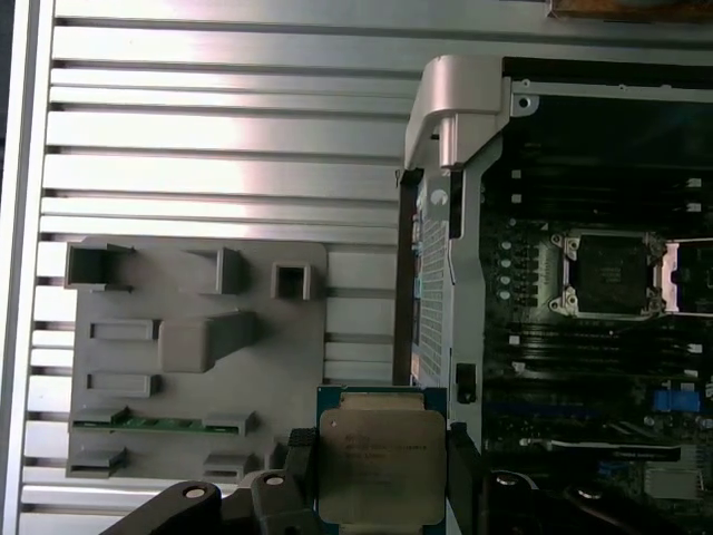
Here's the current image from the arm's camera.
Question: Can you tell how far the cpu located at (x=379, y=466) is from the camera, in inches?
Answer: Looks like 5.8 inches.

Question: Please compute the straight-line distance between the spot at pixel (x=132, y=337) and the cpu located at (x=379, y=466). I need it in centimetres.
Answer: Looks like 30.2 centimetres.

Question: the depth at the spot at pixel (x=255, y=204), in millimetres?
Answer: It's 396 millimetres away.

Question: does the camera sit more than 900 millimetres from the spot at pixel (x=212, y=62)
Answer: no

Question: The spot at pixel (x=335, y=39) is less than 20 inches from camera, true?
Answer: yes

